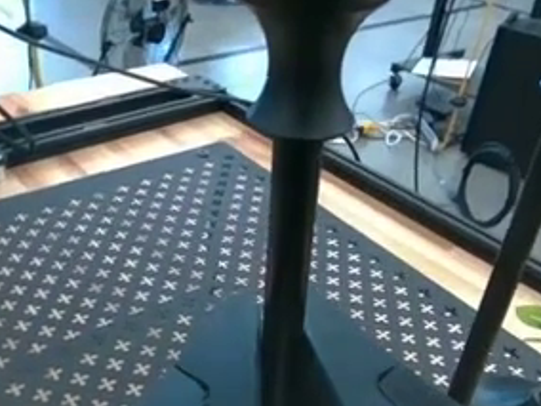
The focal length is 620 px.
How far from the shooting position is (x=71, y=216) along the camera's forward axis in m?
0.335

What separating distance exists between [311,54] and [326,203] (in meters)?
0.568

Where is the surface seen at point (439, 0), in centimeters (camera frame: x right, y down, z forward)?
(86.7, -105.6, 334.0)

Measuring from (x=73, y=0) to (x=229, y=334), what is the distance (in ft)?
14.556

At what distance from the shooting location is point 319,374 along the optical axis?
0.075 m

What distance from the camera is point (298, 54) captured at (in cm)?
7.5

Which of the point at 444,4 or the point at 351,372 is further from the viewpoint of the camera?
the point at 444,4

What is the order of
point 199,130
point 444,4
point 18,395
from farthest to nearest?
1. point 444,4
2. point 199,130
3. point 18,395

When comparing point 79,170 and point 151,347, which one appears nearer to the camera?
point 151,347

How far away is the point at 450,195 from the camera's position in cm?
243.6

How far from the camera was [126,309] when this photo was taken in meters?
0.278

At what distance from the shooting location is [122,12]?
2815 millimetres

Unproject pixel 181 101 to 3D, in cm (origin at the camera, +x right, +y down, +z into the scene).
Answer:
(-11.7, -13.0, 79.2)

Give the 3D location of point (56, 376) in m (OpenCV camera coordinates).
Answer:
(-0.087, 0.070, 0.240)

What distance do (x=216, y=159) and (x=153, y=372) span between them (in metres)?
0.192

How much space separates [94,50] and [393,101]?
63.51 inches

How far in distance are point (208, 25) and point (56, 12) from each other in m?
0.988

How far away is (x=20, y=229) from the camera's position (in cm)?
31.8

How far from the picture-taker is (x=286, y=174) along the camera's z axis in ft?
0.266

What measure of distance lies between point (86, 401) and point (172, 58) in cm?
303.7

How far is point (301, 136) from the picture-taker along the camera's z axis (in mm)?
78

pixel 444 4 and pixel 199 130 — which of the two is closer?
pixel 199 130

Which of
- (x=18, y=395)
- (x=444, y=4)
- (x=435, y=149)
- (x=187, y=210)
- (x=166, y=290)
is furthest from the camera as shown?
(x=444, y=4)
